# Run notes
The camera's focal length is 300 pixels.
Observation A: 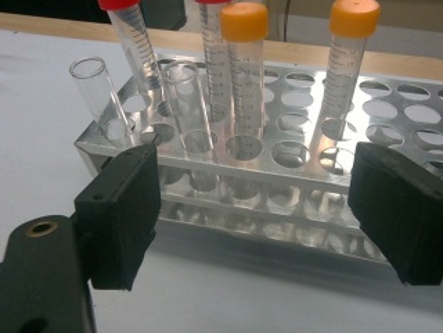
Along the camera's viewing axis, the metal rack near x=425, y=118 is 164 mm out.
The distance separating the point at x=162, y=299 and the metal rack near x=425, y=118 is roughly 181 mm.
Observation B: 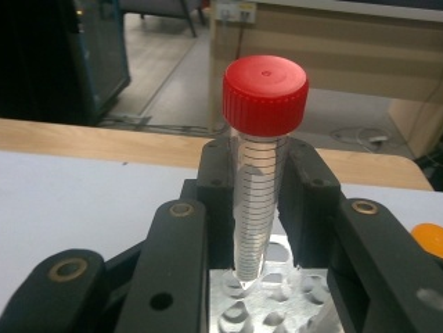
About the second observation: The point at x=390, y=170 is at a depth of 415 mm.
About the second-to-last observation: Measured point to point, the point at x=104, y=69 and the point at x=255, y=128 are 77 mm apart.
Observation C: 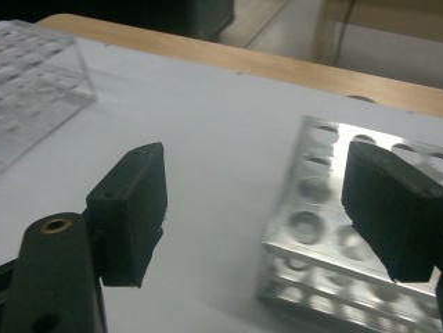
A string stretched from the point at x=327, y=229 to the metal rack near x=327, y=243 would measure 7 mm.
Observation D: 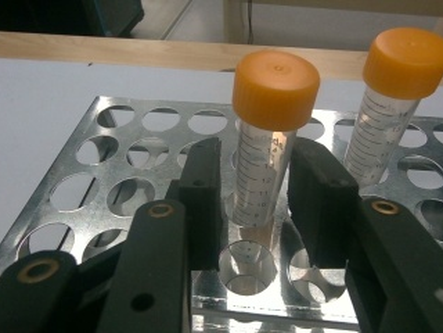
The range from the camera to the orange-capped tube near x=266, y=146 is 73 mm.
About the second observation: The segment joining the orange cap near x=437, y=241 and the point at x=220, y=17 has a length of 1362 mm.
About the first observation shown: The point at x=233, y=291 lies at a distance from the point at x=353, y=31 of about 149 mm.
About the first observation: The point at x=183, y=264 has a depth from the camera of 187 mm.
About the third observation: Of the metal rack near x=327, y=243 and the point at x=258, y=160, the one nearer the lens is the metal rack near x=327, y=243.
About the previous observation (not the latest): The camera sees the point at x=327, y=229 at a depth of 142 mm.
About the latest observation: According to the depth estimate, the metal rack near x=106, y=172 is 126 mm from the camera.
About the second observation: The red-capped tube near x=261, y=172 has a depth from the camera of 86 mm.
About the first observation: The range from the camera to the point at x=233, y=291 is 174 mm.
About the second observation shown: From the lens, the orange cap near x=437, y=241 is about 132 mm away.
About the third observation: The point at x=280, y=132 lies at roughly 299 mm from the camera.
